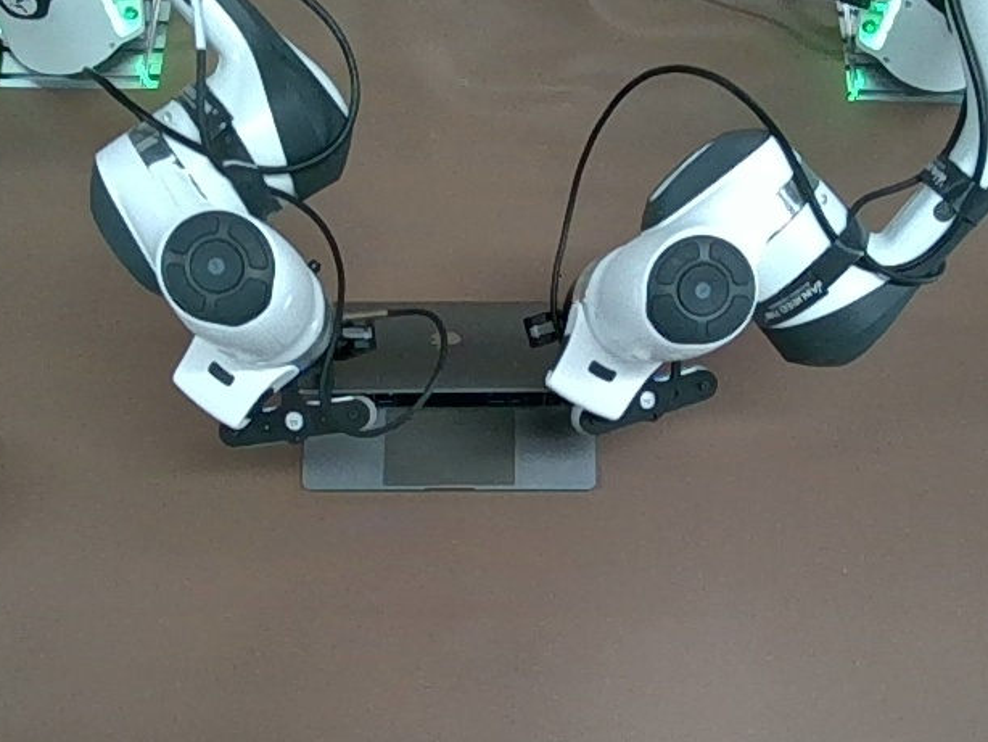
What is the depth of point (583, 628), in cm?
104.9
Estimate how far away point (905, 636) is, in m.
1.04
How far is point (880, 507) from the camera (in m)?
1.09
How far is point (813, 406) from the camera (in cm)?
112.8
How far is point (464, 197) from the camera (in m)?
1.21
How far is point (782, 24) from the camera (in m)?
1.27
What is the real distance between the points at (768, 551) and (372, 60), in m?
0.73
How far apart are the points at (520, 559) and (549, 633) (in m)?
0.08
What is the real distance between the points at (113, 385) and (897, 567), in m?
0.84
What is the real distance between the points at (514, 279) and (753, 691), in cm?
50.7
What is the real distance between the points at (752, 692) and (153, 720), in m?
0.58
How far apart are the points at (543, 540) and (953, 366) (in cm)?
48.8
